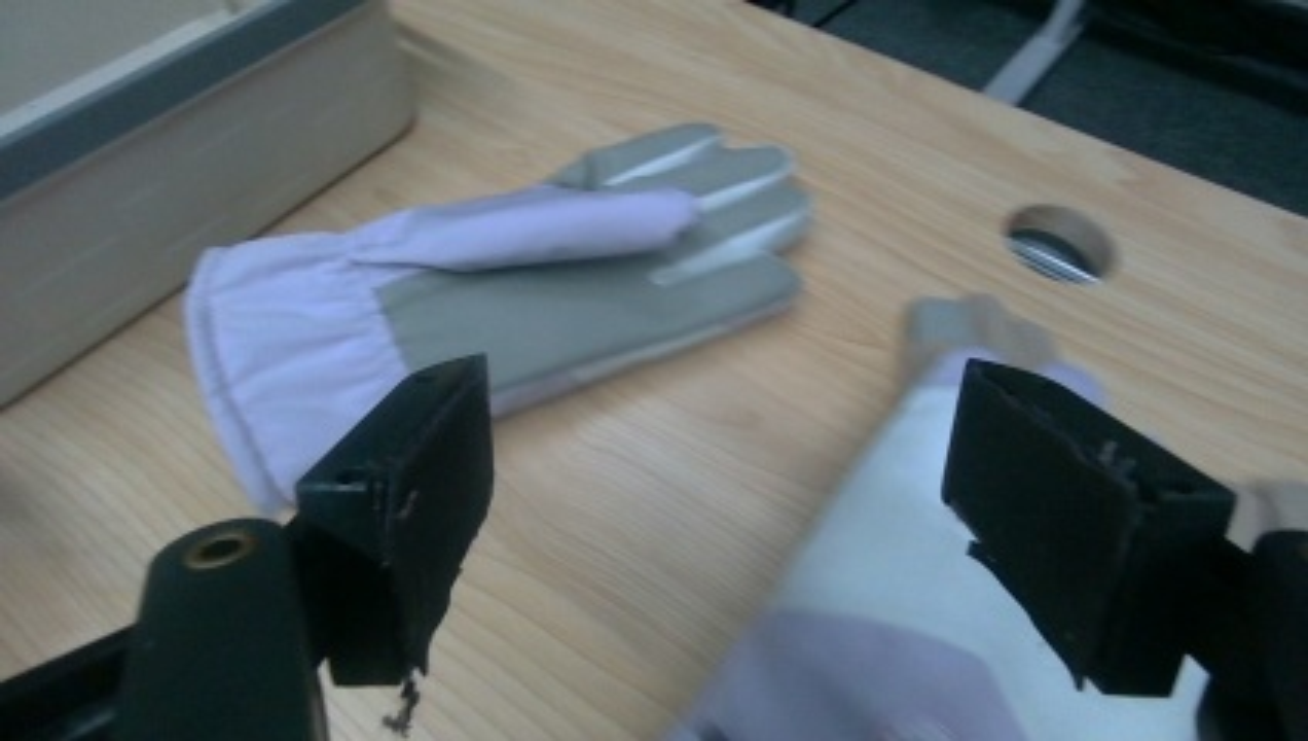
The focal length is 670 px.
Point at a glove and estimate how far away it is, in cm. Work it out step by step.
Pixel: (575, 276)
Edge pixels: (206, 395), (788, 164)
Size in the image = √((788 - 206)² + (395 - 164)²) = 626 px
Real size ≈ 24.8 cm
Distance from the camera = focal length · real size / size in the image = 670 · 24.8 / 626 = 26.5 cm
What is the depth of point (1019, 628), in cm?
16.9
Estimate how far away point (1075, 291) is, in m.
0.29
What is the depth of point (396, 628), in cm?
6.7
